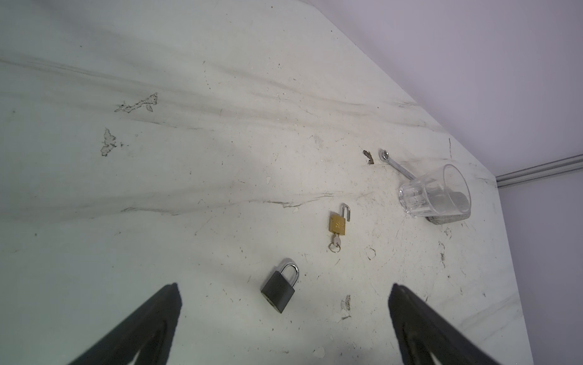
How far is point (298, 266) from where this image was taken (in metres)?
0.282

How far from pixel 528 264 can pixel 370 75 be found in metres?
0.690

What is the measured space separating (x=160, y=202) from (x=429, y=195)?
0.411 m

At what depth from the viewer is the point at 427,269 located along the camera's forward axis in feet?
1.366

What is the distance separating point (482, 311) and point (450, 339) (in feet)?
1.913

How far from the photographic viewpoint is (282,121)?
1.099 ft

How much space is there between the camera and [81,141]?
0.202m

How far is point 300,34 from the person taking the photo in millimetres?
421

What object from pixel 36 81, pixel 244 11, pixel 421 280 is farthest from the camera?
pixel 421 280

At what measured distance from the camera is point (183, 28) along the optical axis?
11.49 inches

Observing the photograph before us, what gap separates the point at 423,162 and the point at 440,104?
21.0 cm

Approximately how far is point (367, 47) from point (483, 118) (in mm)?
388

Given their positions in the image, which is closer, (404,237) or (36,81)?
(36,81)

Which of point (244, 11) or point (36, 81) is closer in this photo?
point (36, 81)

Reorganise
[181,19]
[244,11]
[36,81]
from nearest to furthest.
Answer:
[36,81], [181,19], [244,11]

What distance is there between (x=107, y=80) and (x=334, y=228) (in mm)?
325

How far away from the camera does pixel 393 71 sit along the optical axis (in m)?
0.567

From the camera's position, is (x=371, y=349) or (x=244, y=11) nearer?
(x=371, y=349)

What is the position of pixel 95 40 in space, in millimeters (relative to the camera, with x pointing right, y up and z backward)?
(-220, 149, -232)

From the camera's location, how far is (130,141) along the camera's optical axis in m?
0.222

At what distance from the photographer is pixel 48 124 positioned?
0.633ft

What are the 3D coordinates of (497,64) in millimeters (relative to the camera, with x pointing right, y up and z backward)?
(474, 256, -496)

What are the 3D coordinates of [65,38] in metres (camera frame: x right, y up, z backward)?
(-0.240, 0.143, -0.218)
